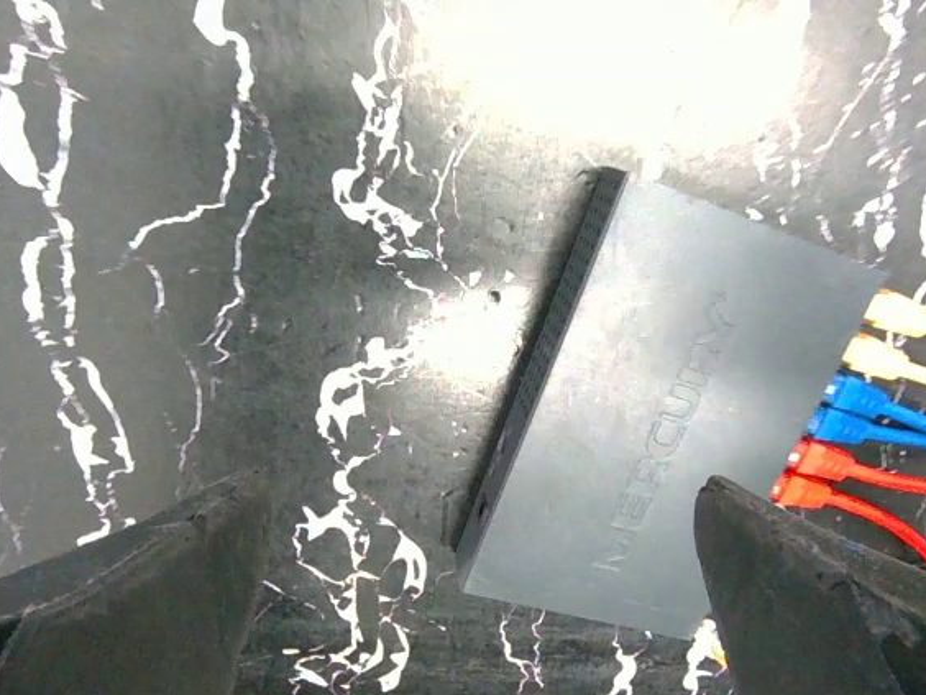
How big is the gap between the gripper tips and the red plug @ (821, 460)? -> about 17.9 cm
